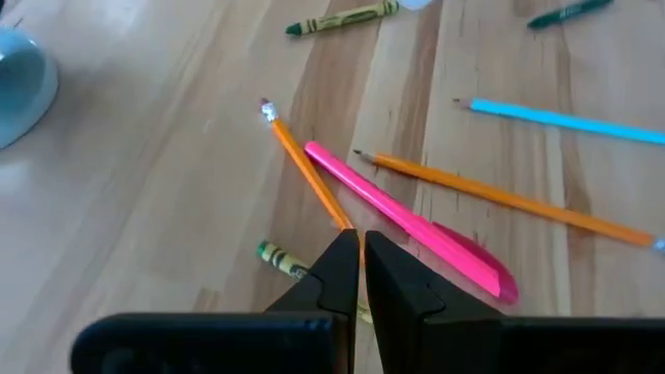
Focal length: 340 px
> dist the surface at 183,184 to the small yellow-green crayon located at 277,258?
around 73 mm
> Can you tell if the surface at 515,56 is more than 500 mm away from the camera? Yes or no?
no
> Camera distance of the light blue pencil located at 562,118?
around 221 mm
> How far away does the pink pencil located at 409,222 sit from the point where this was shot?
around 181 mm
> Kindly provide the distance between the pink pencil located at 409,222 and the light blue pencil located at 562,118.
around 134 mm
> How much more distant than the surface at 374,356 is the surface at 183,184?
around 35 mm
> Does the camera see the small yellow-green crayon located at 277,258 from a shorter distance than the surface at 399,251? Yes or no?
no
